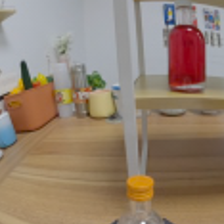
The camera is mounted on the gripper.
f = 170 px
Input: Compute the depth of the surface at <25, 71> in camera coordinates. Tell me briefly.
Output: The surface at <25, 71> is at a depth of 49.7 cm.
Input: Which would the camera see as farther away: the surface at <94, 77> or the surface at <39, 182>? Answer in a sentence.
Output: Looking at the surface at <94, 77> and the surface at <39, 182>, the one further back is the surface at <94, 77>.
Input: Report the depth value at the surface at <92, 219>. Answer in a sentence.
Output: Seen from the camera, the surface at <92, 219> lies at a depth of 19.5 cm.
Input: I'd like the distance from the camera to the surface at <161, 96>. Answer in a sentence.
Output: The distance between the lens and the surface at <161, 96> is 13.8 cm.
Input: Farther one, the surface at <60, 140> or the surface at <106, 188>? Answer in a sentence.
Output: Comparing the surface at <106, 188> and the surface at <60, 140>, the more distant object is the surface at <60, 140>.
